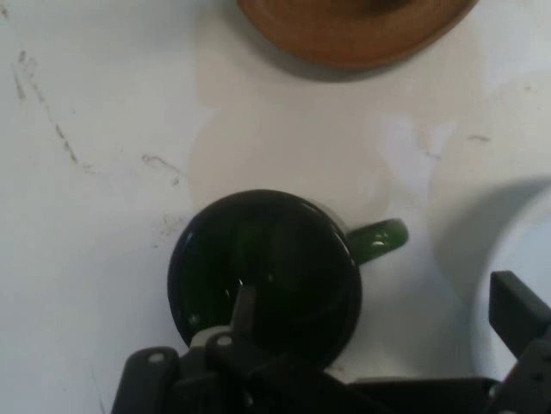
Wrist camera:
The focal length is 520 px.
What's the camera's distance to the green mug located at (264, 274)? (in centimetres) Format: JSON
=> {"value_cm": 30}
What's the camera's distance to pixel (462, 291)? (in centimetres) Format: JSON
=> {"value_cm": 29}
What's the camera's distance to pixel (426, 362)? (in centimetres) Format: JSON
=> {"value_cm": 30}
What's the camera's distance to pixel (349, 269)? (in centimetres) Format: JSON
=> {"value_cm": 23}
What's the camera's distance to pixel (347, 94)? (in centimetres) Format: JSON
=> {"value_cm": 30}
